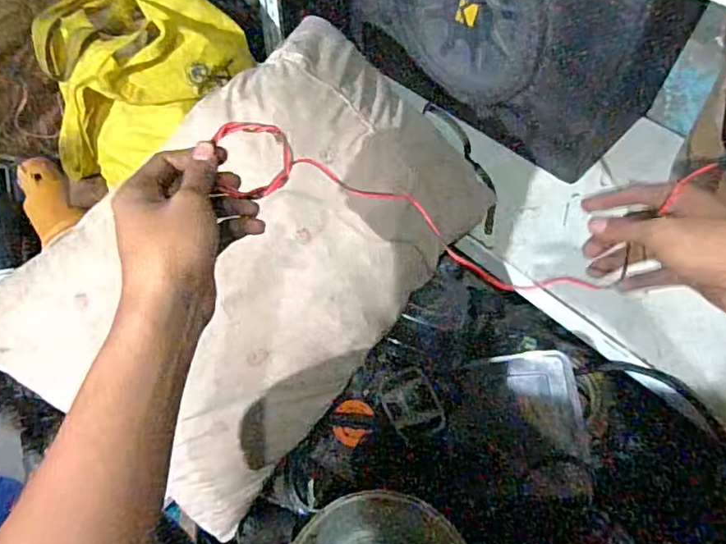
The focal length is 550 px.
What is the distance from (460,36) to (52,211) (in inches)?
24.26

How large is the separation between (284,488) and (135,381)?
1.484ft

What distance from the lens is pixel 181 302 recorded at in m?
0.324

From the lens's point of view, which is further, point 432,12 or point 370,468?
point 432,12

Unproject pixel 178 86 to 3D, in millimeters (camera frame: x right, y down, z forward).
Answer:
(-221, -222, 640)

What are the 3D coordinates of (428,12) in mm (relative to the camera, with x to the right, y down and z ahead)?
(97, -389, 807)

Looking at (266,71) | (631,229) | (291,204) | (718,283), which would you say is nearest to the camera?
(718,283)

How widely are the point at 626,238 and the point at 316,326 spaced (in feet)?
1.062

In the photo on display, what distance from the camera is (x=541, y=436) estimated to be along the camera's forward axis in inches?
27.81

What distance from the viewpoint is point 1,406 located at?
0.662 meters

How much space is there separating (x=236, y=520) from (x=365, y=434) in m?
0.190

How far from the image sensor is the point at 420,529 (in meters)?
0.693

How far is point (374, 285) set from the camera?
61.8 centimetres

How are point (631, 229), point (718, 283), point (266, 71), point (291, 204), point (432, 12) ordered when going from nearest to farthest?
point (718, 283) → point (631, 229) → point (291, 204) → point (266, 71) → point (432, 12)

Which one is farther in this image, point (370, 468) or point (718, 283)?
point (370, 468)

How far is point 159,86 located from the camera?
0.628 metres

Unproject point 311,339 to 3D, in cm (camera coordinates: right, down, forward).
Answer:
(-5.8, 7.4, 60.9)

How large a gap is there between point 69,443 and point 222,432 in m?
0.348

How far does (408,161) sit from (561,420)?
0.374m

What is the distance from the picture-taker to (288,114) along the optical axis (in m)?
0.617

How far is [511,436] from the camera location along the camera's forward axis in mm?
721

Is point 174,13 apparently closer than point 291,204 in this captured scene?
No

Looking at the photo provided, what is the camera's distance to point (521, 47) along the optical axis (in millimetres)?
741
